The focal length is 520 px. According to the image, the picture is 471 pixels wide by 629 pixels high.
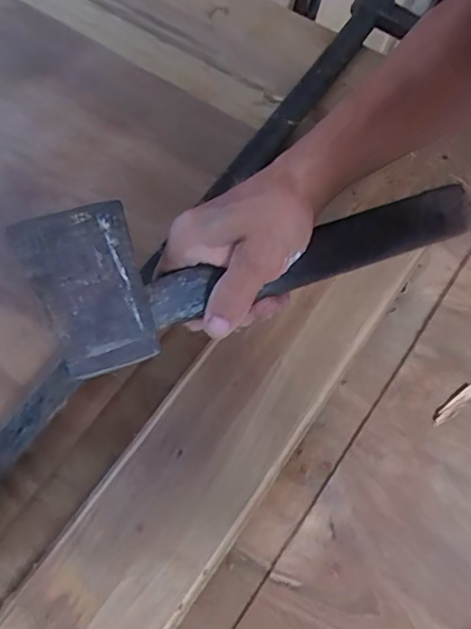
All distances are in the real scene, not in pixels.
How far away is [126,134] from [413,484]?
0.46m

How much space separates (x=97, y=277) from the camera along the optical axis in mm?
339

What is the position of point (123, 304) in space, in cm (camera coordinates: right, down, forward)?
(-7.3, -0.6, 33.8)

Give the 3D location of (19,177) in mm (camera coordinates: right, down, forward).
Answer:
(-226, -144, 547)

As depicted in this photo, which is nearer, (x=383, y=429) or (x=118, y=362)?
(x=118, y=362)

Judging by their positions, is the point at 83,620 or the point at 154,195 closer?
the point at 83,620

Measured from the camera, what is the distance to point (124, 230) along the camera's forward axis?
0.35m

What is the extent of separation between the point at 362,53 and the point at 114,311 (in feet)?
1.52

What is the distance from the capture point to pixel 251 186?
0.34m

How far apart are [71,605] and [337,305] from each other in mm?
331

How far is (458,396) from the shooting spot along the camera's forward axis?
0.46m

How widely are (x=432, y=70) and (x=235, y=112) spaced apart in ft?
0.90

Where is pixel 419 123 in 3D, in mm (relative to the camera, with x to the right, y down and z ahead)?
(132, -137, 373)

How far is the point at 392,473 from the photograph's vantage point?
44.2 centimetres

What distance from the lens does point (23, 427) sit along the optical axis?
44.7 centimetres

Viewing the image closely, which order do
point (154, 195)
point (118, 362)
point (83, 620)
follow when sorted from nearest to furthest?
point (118, 362), point (83, 620), point (154, 195)

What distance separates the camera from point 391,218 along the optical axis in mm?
397

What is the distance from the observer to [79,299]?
33.3cm

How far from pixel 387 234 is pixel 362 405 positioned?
0.527ft

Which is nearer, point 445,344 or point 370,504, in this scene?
point 370,504

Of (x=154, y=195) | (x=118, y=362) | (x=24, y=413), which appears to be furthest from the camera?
(x=154, y=195)

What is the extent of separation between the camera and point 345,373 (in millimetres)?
477

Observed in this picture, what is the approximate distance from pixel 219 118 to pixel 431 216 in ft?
0.95
